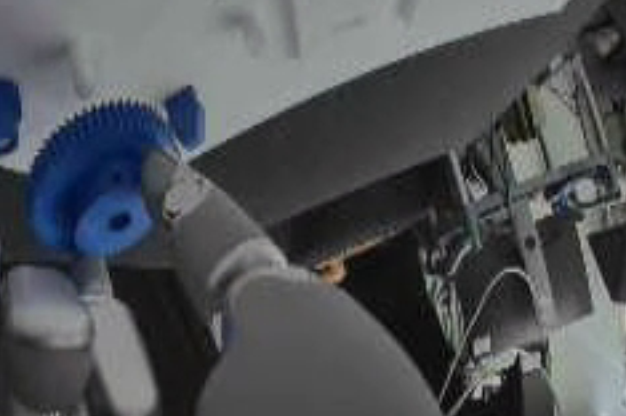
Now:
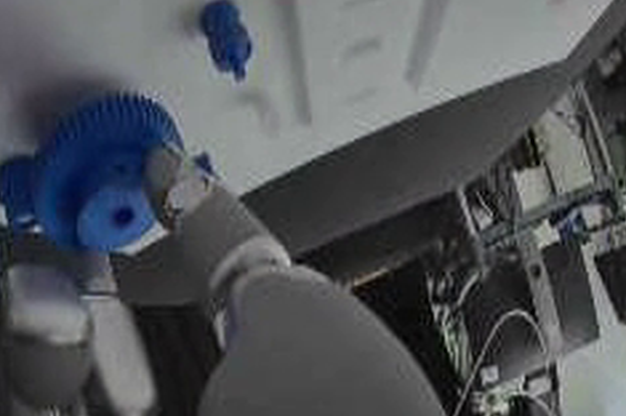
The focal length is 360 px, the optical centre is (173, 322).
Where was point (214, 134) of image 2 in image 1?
[199, 63]
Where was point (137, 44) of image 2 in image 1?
out of view
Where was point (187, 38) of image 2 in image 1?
out of view
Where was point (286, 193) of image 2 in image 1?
[277, 140]
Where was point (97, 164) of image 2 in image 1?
moved
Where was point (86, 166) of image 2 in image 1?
moved
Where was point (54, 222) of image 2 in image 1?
moved
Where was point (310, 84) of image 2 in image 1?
[297, 5]
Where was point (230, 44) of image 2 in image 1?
out of view
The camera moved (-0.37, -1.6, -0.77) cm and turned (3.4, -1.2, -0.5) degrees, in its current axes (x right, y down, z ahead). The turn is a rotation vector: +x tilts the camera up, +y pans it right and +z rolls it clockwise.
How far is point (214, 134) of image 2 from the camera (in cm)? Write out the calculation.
Same point in image 1: (199, 63)
Lens distortion: too large to triangulate
Depth by eye ≈ 17.0 cm
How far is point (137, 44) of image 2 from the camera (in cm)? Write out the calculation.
Same point in image 1: out of view, so can't triangulate
Depth by eye ≈ 10.3 cm
